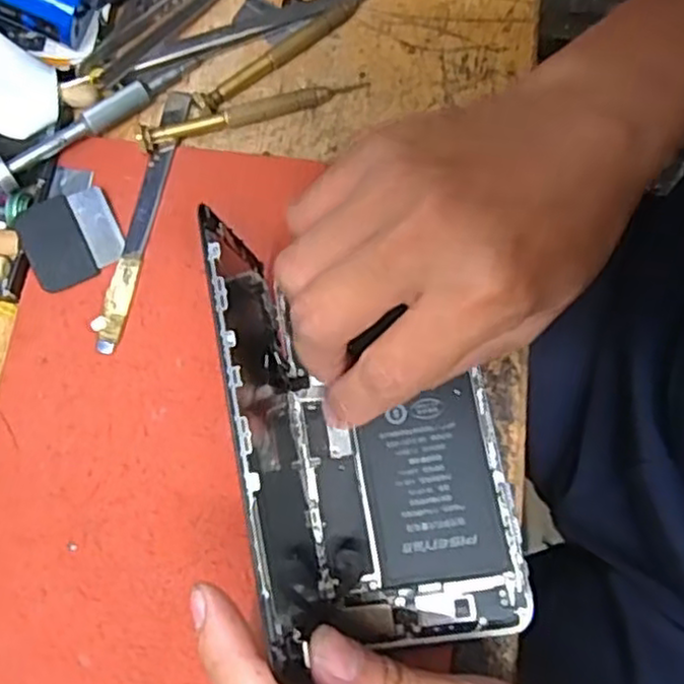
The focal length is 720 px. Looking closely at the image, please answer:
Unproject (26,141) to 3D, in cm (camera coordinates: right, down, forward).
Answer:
(-14.9, -9.5, 32.1)

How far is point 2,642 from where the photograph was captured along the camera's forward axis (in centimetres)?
27.7

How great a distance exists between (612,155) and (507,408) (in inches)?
4.23

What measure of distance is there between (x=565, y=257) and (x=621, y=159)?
0.145 feet

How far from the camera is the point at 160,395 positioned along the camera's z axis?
0.984 feet

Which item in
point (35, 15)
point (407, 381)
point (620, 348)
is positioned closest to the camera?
point (407, 381)

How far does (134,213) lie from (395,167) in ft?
0.452

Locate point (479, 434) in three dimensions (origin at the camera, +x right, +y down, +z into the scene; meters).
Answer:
(0.053, 0.036, 0.292)

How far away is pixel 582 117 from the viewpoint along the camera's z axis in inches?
9.72

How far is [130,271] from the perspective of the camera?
30.8 cm

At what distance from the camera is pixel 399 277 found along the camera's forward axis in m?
0.229

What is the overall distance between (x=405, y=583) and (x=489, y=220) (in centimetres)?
14.1

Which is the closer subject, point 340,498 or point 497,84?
point 340,498

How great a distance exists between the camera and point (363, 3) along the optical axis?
0.345m

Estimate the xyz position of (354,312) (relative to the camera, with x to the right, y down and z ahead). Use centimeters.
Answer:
(0.4, -1.0, 23.6)

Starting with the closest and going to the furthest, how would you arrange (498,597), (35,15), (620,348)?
(498,597) → (35,15) → (620,348)

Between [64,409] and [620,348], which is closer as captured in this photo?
[64,409]

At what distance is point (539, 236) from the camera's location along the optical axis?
0.755 feet

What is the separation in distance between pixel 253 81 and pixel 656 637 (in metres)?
0.354

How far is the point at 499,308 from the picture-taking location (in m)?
0.222

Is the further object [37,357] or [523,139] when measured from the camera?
[37,357]

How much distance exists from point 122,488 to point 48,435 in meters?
0.040

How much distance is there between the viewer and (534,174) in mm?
238
